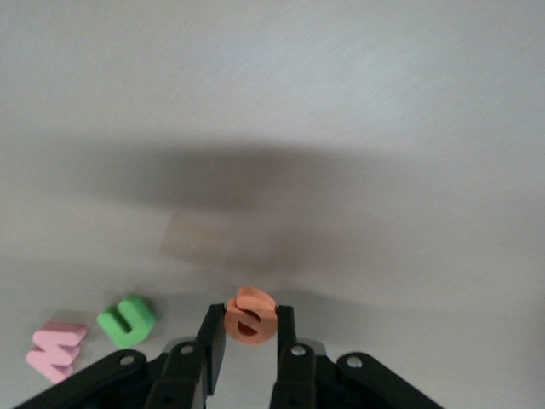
point x=369, y=142 z distance from camera	0.16 m
farther target (point x=54, y=350, point x=377, y=144)	point x=54, y=350
depth of point x=115, y=246	0.17 m
distance camera to point x=289, y=112	0.16 m
